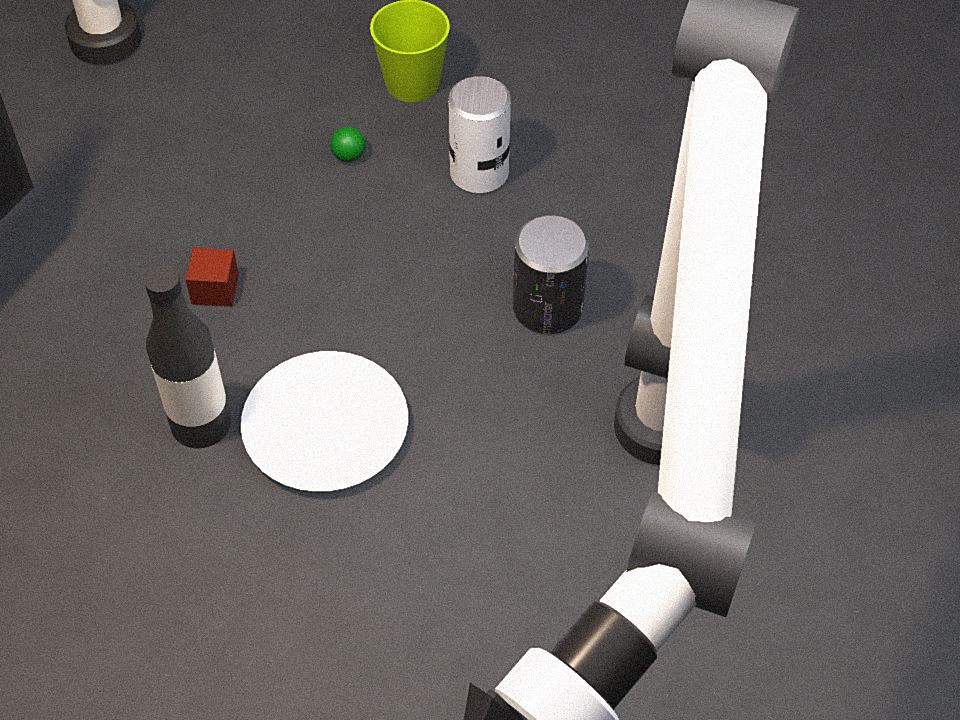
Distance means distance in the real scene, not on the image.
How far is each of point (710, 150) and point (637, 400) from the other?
42.6 centimetres

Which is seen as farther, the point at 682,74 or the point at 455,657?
the point at 455,657

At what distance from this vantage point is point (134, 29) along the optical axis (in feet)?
5.83

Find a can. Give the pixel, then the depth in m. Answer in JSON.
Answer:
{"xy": [550, 274], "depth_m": 1.472}

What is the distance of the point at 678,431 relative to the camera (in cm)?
105.0

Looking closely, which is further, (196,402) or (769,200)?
(769,200)

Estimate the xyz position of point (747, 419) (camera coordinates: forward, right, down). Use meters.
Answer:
(1.498, 0.267, 0.059)

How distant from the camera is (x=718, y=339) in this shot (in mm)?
1050

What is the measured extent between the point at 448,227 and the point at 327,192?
0.14 meters

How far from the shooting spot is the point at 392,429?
4.836ft

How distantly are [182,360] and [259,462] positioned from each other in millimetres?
144

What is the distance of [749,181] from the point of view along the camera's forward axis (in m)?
1.07

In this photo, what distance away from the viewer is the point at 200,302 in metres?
1.57

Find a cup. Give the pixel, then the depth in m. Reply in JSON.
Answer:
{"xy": [410, 35], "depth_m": 1.755}

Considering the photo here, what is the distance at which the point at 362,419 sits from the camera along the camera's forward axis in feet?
4.89

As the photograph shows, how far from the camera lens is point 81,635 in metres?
1.36

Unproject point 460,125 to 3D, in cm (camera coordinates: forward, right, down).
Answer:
(158.7, -2.1, -24.8)

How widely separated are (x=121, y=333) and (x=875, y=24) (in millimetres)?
977

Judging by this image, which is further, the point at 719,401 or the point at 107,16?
the point at 107,16
